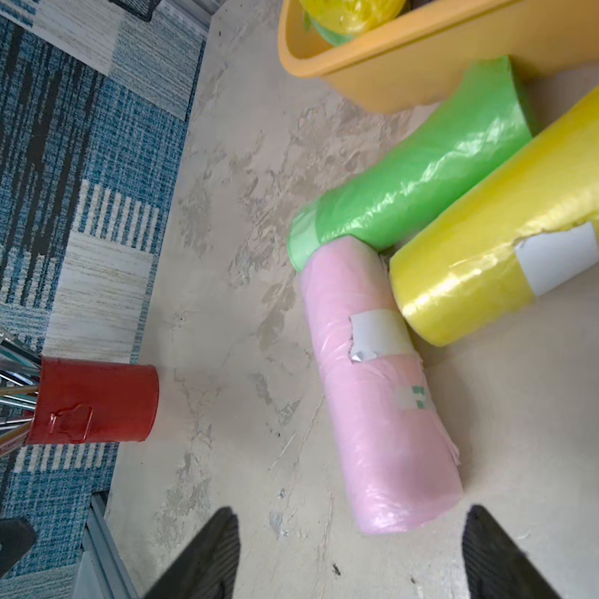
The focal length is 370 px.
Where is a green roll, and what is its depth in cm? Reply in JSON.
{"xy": [480, 128], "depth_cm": 15.7}
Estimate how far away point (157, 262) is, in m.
0.601
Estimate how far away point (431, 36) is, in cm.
15.0
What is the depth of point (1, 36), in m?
0.447
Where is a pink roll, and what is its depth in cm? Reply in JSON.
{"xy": [399, 457], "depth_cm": 14.9}
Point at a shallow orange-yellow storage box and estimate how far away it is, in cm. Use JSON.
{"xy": [403, 64], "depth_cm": 17.3}
